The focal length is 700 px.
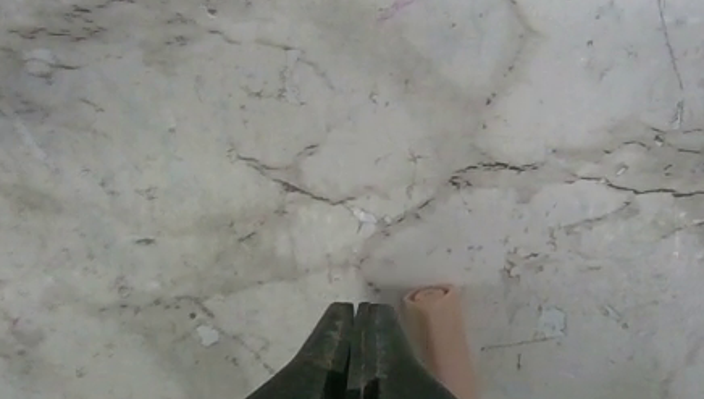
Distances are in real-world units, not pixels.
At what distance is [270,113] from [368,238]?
0.035 meters

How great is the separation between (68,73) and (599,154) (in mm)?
119

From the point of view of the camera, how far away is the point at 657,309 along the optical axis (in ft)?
0.494

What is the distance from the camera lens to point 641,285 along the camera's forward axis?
0.492 feet

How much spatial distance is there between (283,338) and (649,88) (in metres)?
0.100

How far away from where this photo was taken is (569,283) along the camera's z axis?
0.502 feet

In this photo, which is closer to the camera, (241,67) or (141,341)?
(241,67)

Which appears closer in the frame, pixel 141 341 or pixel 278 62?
pixel 278 62

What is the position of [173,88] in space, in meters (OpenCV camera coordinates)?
(-0.040, -0.025, 0.160)

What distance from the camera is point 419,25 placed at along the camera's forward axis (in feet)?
0.479

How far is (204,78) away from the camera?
15.8cm

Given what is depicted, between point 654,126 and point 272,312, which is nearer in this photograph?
point 654,126

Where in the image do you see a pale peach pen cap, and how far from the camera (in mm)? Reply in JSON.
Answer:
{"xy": [441, 340], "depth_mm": 157}

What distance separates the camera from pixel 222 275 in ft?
0.553

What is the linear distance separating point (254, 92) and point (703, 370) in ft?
0.388

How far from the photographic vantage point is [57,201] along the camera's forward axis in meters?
0.172

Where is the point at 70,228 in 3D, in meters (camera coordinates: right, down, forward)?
(-0.068, 0.007, 0.173)

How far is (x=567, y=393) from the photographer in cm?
15.9
